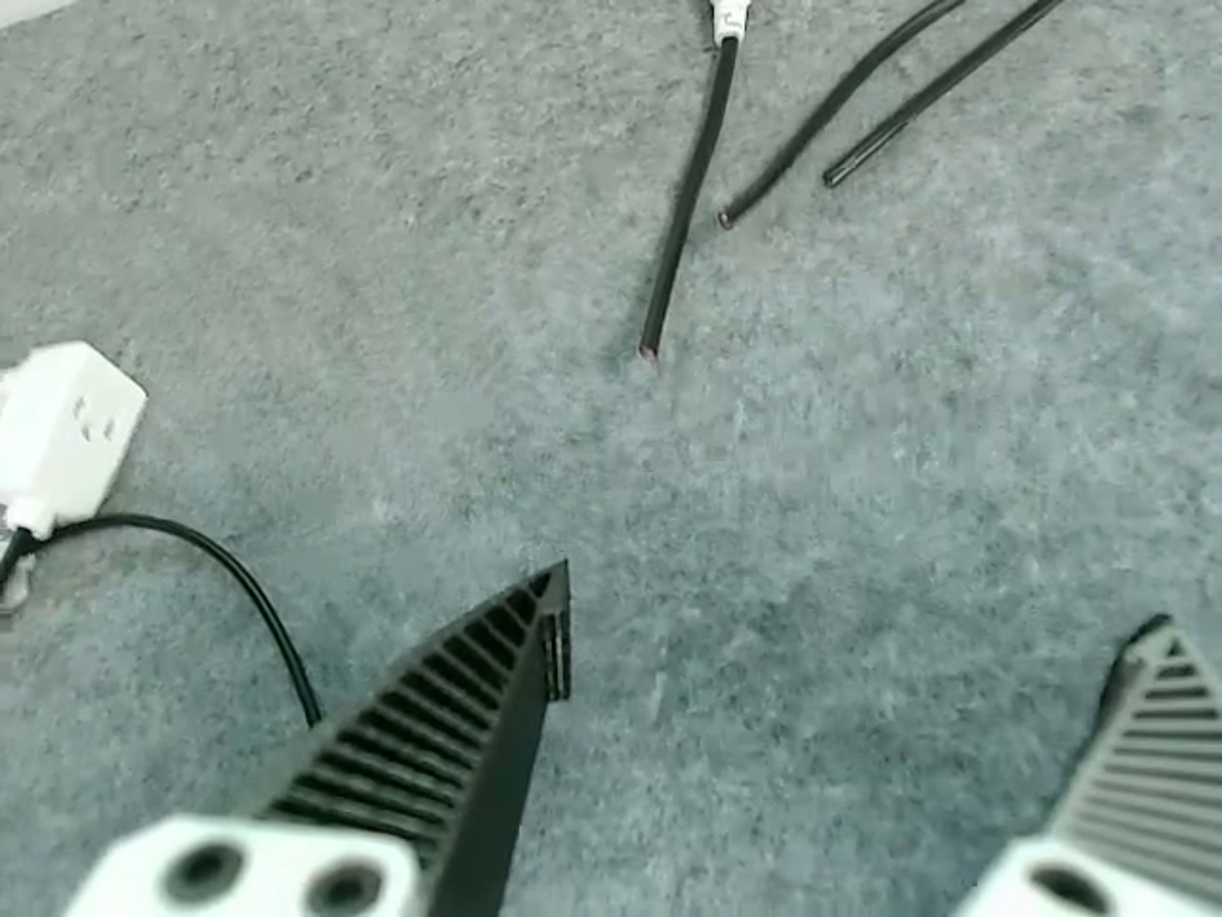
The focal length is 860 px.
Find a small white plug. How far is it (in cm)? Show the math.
Location: (69, 405)
Opposite edges: (73, 342), (73, 520)
Size in the image = 520 - 342 = 178 px
True size: about 5.2 cm
Depth = focal length * true size / size in the image = 860 * 5.2 / 178 = 25.1 cm
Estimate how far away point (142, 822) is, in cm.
21.3
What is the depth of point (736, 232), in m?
0.246
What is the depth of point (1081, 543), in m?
0.187
